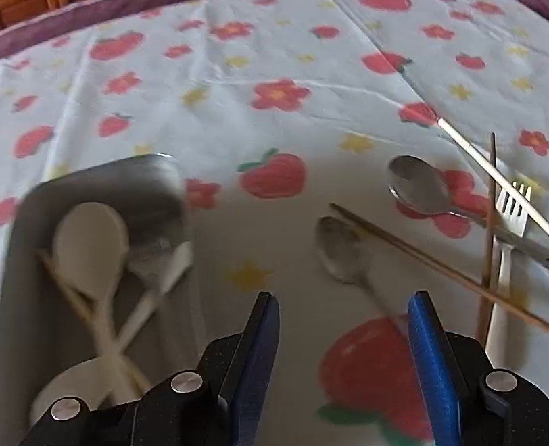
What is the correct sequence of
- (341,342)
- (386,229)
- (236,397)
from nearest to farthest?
(236,397), (341,342), (386,229)

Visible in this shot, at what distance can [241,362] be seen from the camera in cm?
9.1

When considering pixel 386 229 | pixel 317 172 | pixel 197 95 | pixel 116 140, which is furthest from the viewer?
pixel 197 95

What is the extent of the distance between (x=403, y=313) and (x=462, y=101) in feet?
0.761

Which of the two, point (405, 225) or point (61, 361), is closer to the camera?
point (61, 361)

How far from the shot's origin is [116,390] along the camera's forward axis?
19.6cm

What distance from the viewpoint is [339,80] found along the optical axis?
387 millimetres

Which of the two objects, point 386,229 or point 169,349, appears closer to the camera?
point 169,349

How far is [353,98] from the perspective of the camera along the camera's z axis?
1.199ft

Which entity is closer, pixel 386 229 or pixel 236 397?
pixel 236 397

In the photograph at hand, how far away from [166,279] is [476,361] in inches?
7.87

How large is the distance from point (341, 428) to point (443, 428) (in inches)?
5.26

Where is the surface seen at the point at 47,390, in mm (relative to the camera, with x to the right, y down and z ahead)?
(-129, 92, 192)

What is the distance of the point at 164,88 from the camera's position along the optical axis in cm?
40.5

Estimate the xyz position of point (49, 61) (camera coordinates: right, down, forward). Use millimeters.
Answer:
(-331, -220, 500)

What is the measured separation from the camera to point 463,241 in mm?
254

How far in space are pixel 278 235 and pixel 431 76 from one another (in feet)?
0.807

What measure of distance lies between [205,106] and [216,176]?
0.098 m

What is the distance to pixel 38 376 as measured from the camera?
208 mm

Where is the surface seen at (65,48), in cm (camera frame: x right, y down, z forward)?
(-31.9, -24.7, 52.1)

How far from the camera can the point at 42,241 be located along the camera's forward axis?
0.260 metres

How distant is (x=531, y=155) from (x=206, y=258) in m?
0.273

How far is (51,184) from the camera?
0.828ft
